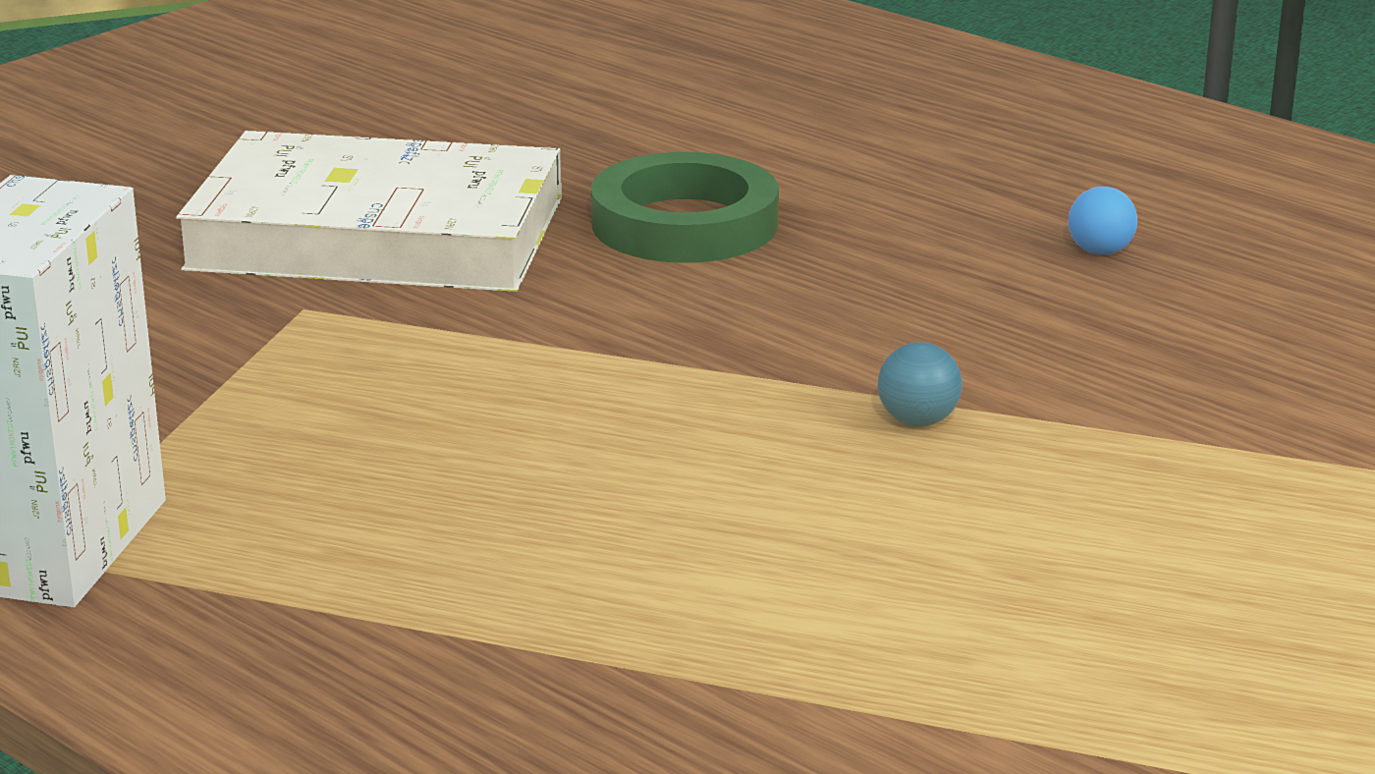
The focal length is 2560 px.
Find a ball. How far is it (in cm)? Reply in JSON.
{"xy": [919, 384], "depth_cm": 128.0}
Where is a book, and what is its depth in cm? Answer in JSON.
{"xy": [373, 210], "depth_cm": 146.7}
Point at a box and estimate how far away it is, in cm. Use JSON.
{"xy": [72, 388], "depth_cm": 112.3}
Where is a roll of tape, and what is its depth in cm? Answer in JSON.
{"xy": [685, 229], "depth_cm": 147.5}
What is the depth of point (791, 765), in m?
1.046
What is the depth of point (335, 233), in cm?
145.1
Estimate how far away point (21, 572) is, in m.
1.148
